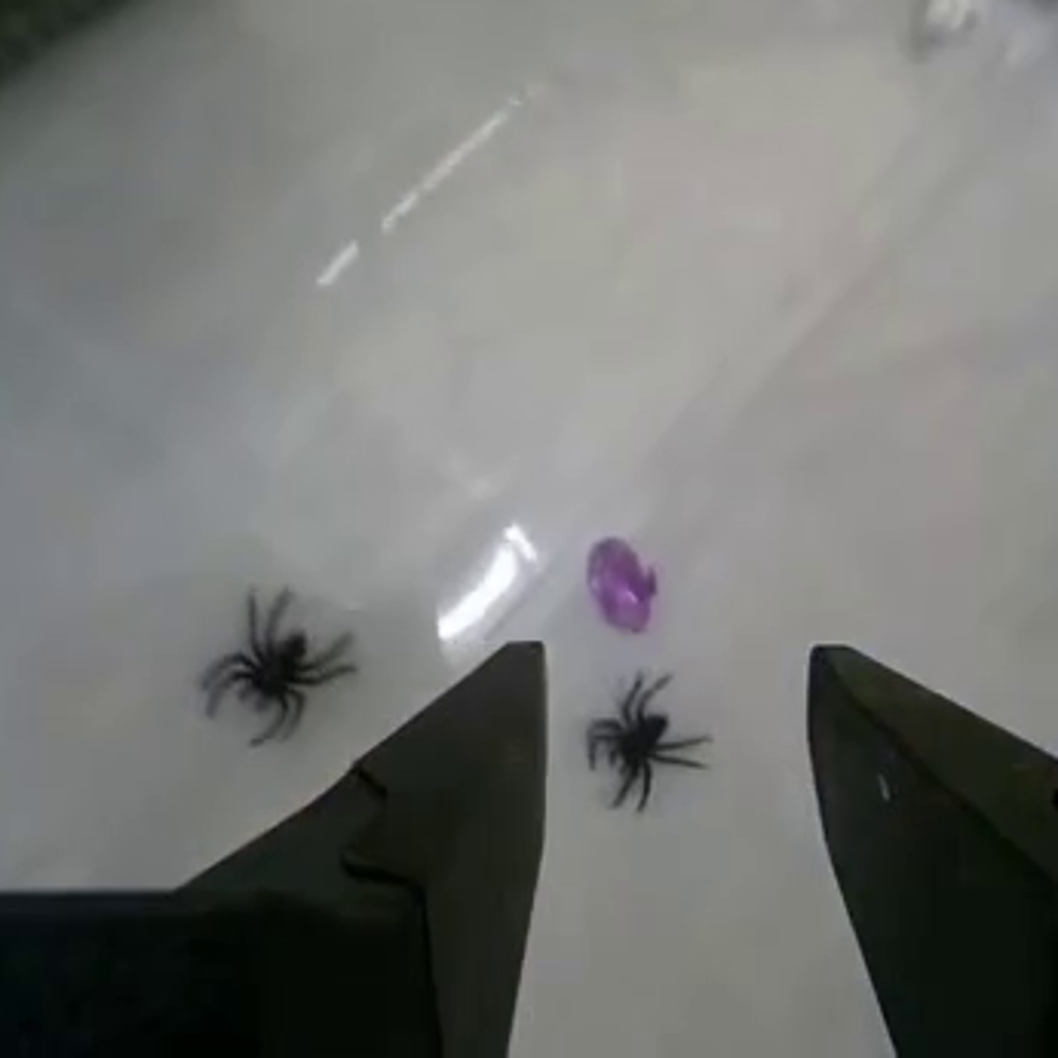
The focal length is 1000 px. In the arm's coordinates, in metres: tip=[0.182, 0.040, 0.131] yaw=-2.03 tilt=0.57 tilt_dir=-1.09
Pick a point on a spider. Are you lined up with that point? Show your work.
Spider: at (271, 670)
Going straight down, the gripper lands at: (428, 653)
Offset right in the image ≈ -0.037 m
Offset up in the image ≈ -0.004 m
Image right, in the arm's axes = (cos(yaw), sin(yaw)) = (cos(-2.03), sin(-2.03)) = (-0.443, -0.896)
Image up, in the arm's axes = (-sin(yaw), cos(yaw)) = (0.896, -0.443)
Move = offset right × image right + offset up × image up = -0.037 × (-0.443, -0.896) + (-0.004) × (0.896, -0.443) = (0.013, 0.035) m
Target = tip + move = (0.182, 0.040) + (0.013, 0.035) = (0.195, 0.075) m
Length of the move = √(0.013² + 0.035²) = 0.037 m
Lined up (within 0.02 m)? 0.037 ≥ 0.02, so no
